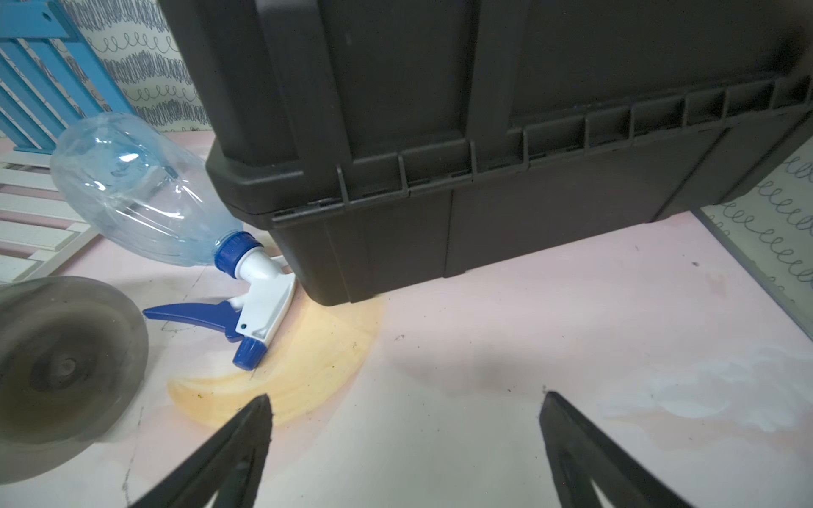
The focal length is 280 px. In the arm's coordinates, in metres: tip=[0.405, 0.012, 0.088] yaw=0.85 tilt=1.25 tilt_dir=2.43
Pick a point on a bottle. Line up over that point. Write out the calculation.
Bottle: pixel (136, 186)
Where the gripper would land: (408, 461)
Offset right in the image ≈ -0.184 m
Offset up in the image ≈ 0.132 m
Image right, in the arm's axes = (cos(yaw), sin(yaw)) = (cos(0.85), sin(0.85)) = (0.660, 0.751)
Image up, in the arm's axes = (-sin(yaw), cos(yaw)) = (-0.751, 0.660)
Move = offset right · image right + offset up · image up = -0.184 · (0.660, 0.751) + 0.132 · (-0.751, 0.660) = (-0.221, -0.051) m
Target = tip + move = (0.405, 0.012) + (-0.221, -0.051) = (0.184, -0.039) m
Length of the move = √((-0.221)² + (-0.051)²) = 0.227 m
Lined up before moving (within 0.02 m)? 0.227 ≥ 0.02, so no
